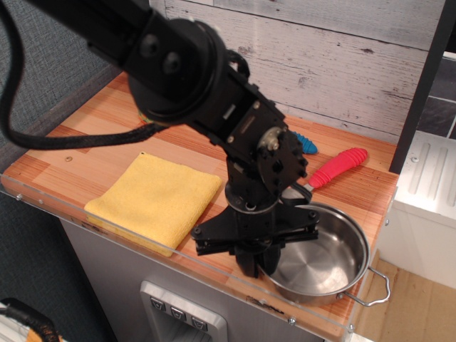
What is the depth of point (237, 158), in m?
0.282
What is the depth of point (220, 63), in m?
0.184
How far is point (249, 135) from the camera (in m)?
0.237
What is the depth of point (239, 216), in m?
0.315
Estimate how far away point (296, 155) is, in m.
0.277
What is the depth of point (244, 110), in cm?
22.4
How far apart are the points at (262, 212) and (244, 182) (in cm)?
2.8
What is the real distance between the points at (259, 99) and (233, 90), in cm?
1.7
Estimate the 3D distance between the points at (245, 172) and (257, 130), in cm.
4.4
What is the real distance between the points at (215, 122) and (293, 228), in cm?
16.7
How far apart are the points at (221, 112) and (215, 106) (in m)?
0.007
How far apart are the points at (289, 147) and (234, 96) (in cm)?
6.1
